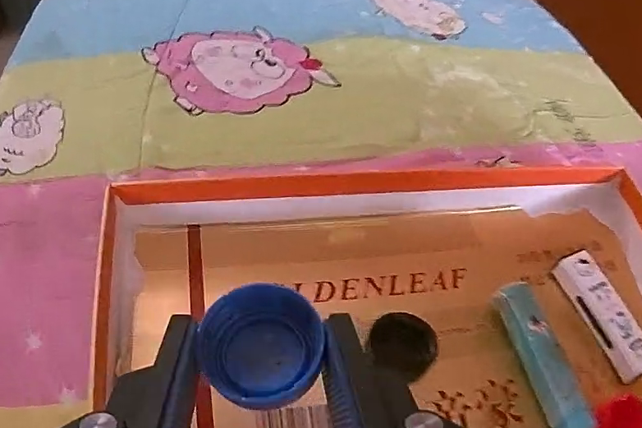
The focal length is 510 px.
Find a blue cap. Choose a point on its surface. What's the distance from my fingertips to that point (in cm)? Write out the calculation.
Where the fingertips would meet: pixel (262, 330), depth ≈ 13.1 cm
Blue cap: pixel (260, 342), depth ≈ 11.8 cm
Forward = object depth - fingertip depth = 11.8 - 13.1 = -1.3 cm
Right of the fingertips ≈ 0.0 cm
Down from the fingertips ≈ 0.0 cm
Distance = √(forward² + right² + down²) = √((-1.3)² + 0.0² + 0.0²) = 1.3 cm
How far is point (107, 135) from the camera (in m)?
0.294
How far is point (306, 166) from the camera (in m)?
0.287
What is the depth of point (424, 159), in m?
0.294
